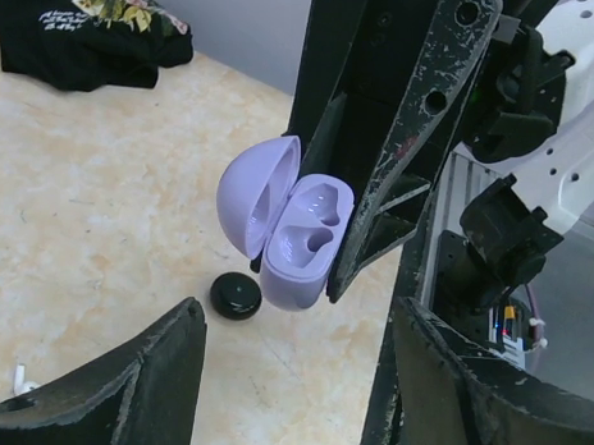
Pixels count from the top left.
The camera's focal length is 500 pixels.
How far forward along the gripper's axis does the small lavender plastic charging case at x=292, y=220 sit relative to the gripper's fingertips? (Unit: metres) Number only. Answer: 0.024
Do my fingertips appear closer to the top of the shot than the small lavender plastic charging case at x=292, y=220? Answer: no
